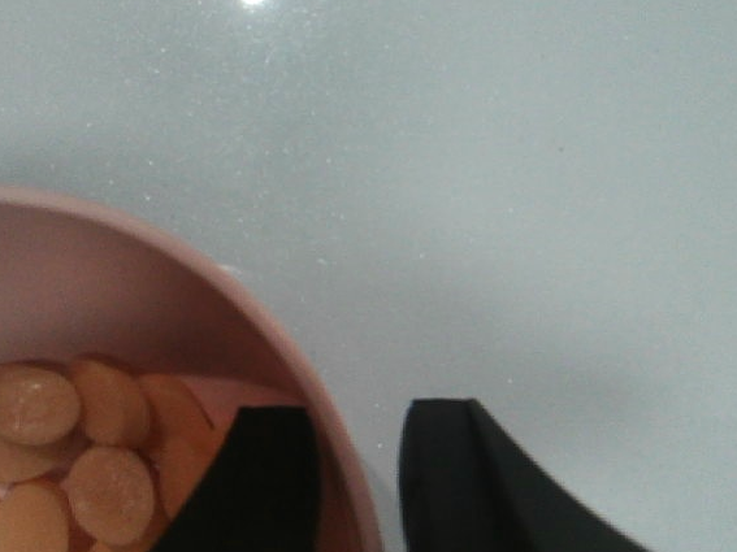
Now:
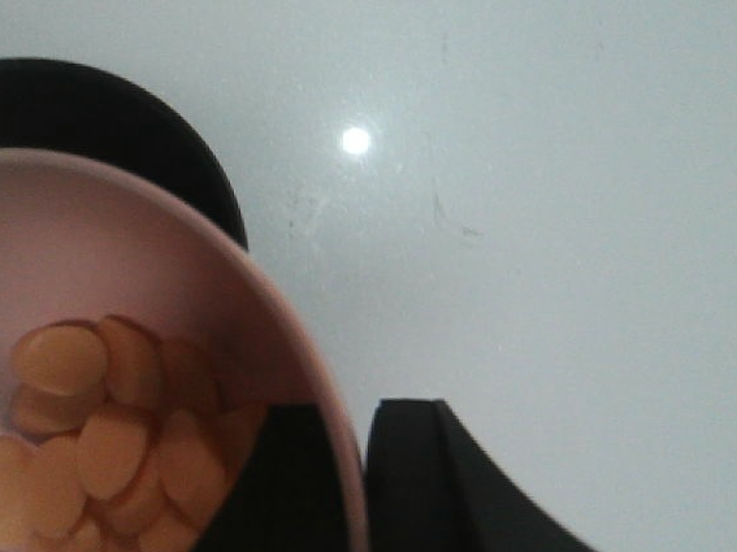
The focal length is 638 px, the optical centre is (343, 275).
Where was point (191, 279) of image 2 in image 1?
moved
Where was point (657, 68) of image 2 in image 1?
out of view
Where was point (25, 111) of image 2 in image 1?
out of view
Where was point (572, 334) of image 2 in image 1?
out of view
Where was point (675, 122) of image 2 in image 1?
out of view
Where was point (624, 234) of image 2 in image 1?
out of view
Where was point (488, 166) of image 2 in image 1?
out of view
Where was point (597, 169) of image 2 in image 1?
out of view
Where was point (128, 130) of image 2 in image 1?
out of view
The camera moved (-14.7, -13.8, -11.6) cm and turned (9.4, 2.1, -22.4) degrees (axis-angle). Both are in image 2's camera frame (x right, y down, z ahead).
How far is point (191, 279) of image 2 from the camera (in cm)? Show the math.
Same point in image 1: it moved, so can't triangulate
Depth by eye: about 14.3 cm
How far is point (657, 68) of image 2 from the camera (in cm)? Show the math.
Same point in image 1: out of view, so can't triangulate
Depth by eye: about 35.3 cm
